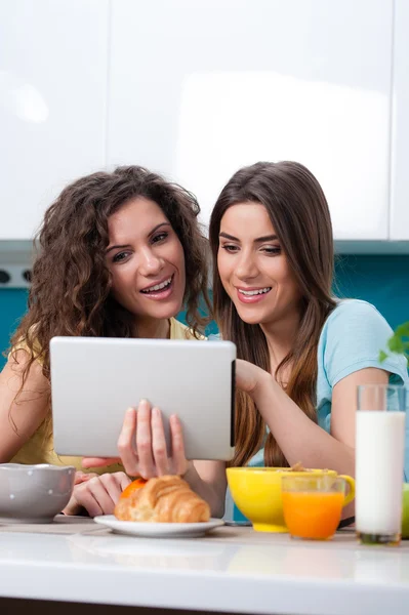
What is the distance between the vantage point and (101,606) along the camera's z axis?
1022mm

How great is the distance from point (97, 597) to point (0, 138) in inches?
78.0

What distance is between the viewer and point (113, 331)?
199 centimetres

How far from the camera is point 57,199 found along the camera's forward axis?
6.62 feet

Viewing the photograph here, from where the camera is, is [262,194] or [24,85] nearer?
[262,194]

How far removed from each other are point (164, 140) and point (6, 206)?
48 centimetres

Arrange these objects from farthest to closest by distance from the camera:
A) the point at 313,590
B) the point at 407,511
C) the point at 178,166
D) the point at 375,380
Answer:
the point at 178,166, the point at 375,380, the point at 407,511, the point at 313,590

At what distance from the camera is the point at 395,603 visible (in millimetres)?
772

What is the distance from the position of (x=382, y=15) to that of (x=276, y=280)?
1.04 meters

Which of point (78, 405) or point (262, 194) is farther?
point (262, 194)

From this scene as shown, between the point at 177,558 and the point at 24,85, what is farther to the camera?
the point at 24,85

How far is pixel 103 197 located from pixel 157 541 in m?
1.01

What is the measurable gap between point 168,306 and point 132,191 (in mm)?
260

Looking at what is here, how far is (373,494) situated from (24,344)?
3.51 ft

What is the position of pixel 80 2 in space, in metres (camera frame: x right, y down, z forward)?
(-0.34, -0.84, 2.57)

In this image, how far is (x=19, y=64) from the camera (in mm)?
2602

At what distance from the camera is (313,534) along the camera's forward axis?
1.09m

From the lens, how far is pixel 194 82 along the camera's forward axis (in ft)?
8.23

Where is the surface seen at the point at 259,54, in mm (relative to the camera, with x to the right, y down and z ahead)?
(147, -671, 2473)

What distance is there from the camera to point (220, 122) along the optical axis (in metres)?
2.50

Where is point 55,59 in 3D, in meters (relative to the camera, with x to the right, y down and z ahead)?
(-0.41, -0.69, 2.58)

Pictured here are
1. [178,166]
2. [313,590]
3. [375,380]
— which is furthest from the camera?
[178,166]

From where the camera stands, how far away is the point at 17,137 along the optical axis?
2.60 metres
